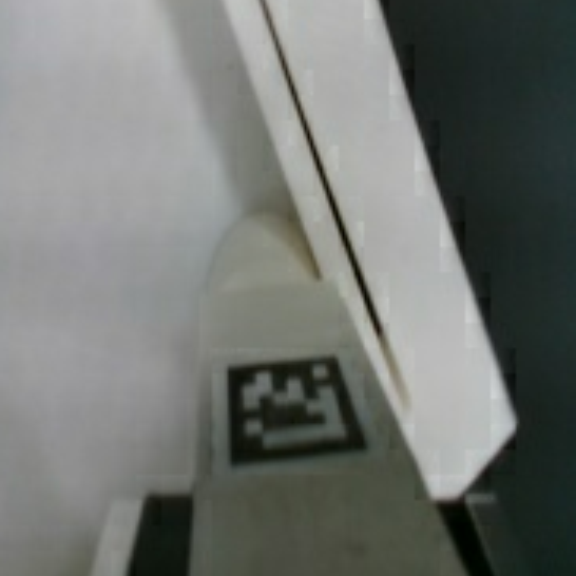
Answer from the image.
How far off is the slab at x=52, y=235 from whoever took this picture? 139mm.
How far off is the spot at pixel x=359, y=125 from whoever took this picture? 113mm.
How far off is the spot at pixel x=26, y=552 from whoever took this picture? 156mm.
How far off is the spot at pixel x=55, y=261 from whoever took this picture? 140mm.
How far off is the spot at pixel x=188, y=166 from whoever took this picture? 139mm.
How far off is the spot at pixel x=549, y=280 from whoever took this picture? 156mm.
